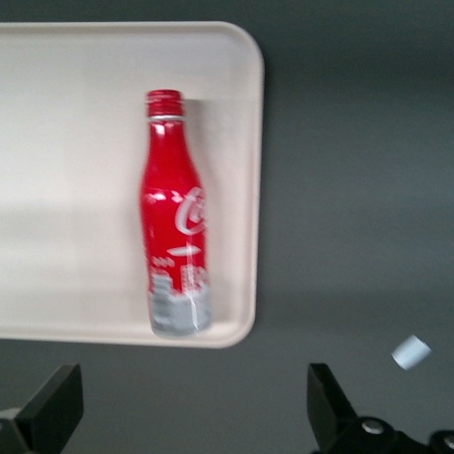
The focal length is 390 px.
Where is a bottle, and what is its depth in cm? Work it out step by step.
Pixel: (171, 194)
Endpoints: (165, 90), (180, 335)
Size in the image = sqrt((180 - 165)^2 + (335 - 90)^2) = 245 px
Actual size: about 19.0 cm
Distance from the camera = focal length * actual size / size in the image = 390 * 19.0 / 245 = 30.2 cm
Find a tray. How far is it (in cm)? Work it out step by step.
Pixel: (18, 119)
Endpoints: (77, 24), (77, 340)
Size in the image = 340 - 24 = 316 px
Actual size: about 27.9 cm
Distance from the camera = focal length * actual size / size in the image = 390 * 27.9 / 316 = 34.4 cm
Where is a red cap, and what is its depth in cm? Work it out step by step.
Pixel: (164, 102)
Endpoints: (147, 103), (181, 102)
Size in the image = sqrt((181 - 147)^2 + (103 - 102)^2) = 34 px
Actual size: about 2.5 cm
Distance from the camera = focal length * actual size / size in the image = 390 * 2.5 / 34 = 28.7 cm
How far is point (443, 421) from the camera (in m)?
0.368
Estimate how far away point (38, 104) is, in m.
0.322
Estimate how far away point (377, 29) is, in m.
0.299
